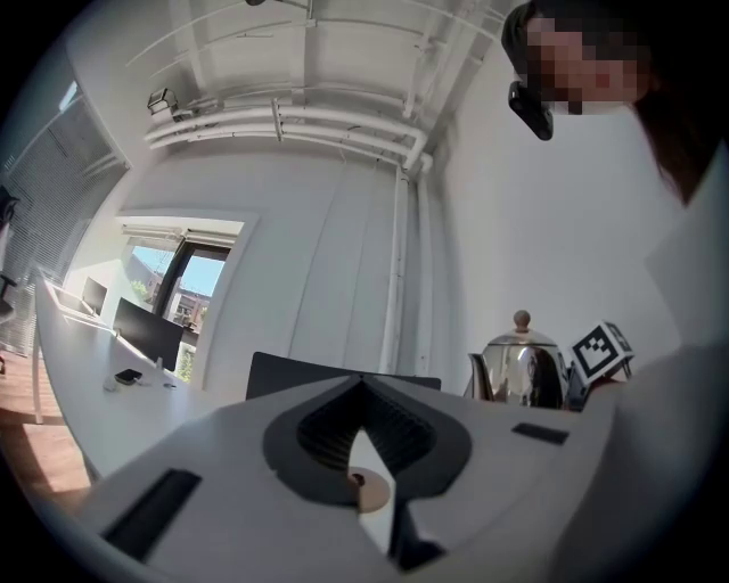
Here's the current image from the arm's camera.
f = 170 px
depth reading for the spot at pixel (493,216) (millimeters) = 849
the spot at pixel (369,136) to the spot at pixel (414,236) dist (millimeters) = 1002
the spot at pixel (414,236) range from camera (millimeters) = 1261
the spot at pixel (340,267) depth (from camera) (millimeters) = 1065
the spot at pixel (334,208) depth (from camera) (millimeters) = 1201
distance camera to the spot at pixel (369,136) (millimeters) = 1209
